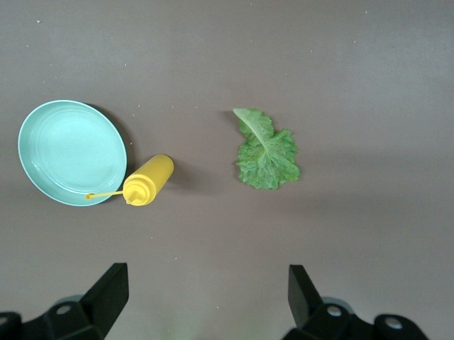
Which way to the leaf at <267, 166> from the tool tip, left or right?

right

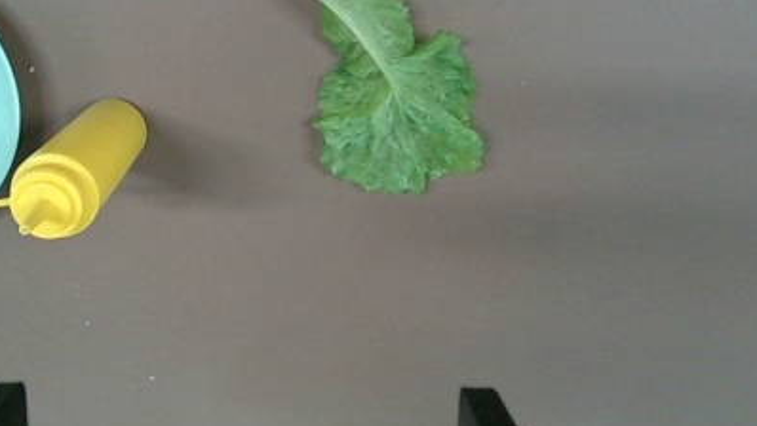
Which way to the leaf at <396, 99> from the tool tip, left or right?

right

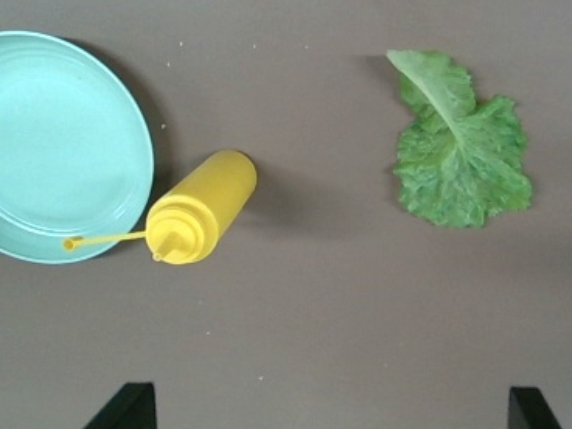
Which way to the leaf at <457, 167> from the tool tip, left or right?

right

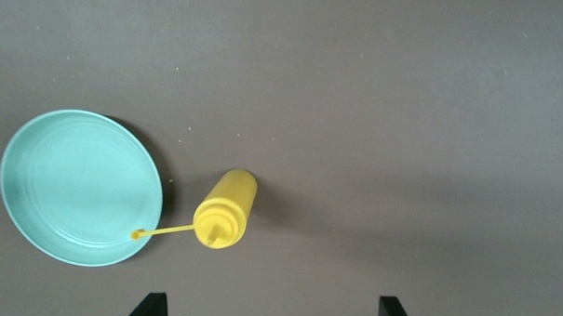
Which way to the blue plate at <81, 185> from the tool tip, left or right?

left

